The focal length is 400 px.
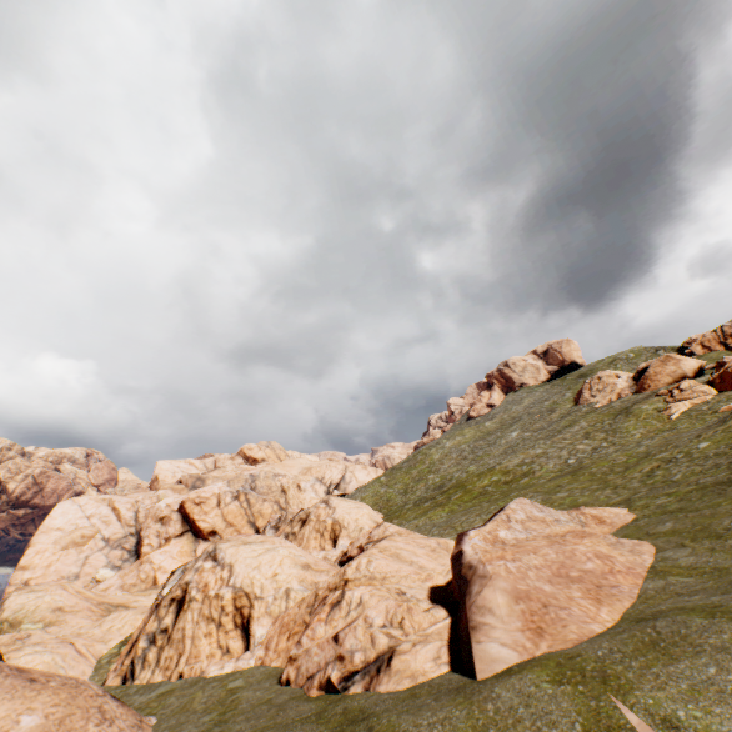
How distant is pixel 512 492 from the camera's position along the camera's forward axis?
4016cm

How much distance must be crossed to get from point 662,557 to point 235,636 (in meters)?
18.2

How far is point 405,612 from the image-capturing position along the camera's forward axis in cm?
1276

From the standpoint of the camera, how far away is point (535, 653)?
773 cm

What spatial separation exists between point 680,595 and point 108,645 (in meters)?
30.8

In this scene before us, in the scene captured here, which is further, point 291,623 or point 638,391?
point 638,391

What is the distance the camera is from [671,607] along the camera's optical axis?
8.00m

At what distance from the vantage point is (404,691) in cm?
855

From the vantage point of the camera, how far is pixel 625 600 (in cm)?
981

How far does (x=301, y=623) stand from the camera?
53.2 feet

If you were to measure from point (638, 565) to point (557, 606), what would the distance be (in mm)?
4566

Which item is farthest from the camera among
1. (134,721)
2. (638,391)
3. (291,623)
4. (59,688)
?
(638,391)

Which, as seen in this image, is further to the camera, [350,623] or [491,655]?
[350,623]

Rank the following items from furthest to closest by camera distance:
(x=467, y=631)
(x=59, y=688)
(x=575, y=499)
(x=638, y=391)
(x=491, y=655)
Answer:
(x=638, y=391), (x=575, y=499), (x=59, y=688), (x=467, y=631), (x=491, y=655)

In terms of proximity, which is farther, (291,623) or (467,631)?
(291,623)

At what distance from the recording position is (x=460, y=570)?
42.1 feet

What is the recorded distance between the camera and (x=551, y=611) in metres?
8.91

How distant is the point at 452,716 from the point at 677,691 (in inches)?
118

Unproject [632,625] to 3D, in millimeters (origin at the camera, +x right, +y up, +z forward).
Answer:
(5065, -4967, 7579)

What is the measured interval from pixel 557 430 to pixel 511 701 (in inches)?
2654

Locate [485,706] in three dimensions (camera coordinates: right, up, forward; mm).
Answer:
(1767, -5086, 5845)

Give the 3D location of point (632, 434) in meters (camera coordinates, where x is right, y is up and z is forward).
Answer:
(31.90, -8.39, 48.35)

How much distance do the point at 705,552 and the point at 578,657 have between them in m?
7.98
